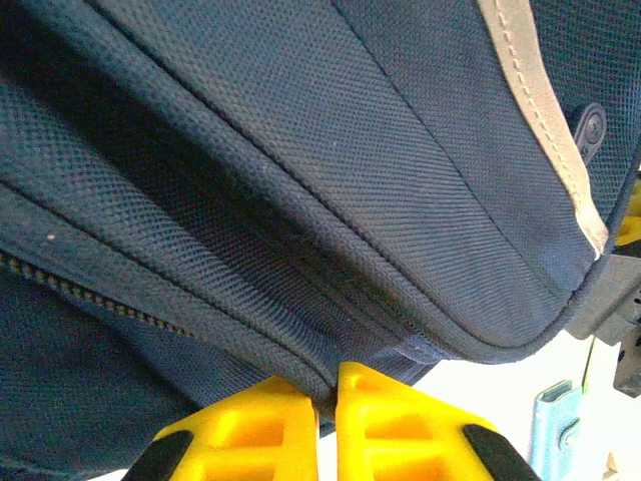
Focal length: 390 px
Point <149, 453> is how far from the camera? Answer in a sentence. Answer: In this image, the depth of point <149, 453> is roughly 5.8 cm.
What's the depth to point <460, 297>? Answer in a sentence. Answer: Point <460, 297> has a depth from the camera of 8.6 cm.
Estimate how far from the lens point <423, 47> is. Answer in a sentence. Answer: The distance between the lens and point <423, 47> is 6.9 cm.
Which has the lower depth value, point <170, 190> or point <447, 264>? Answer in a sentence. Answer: Checking point <170, 190> against point <447, 264>, the one with less depth is point <170, 190>.
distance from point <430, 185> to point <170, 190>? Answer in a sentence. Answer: Measured in 3D, the distance from point <430, 185> to point <170, 190> is 4.8 cm.
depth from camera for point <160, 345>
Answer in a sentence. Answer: The estimated depth of point <160, 345> from the camera is 8.8 cm.
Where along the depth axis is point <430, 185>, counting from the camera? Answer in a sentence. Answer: The photo places point <430, 185> at a depth of 7.7 cm.
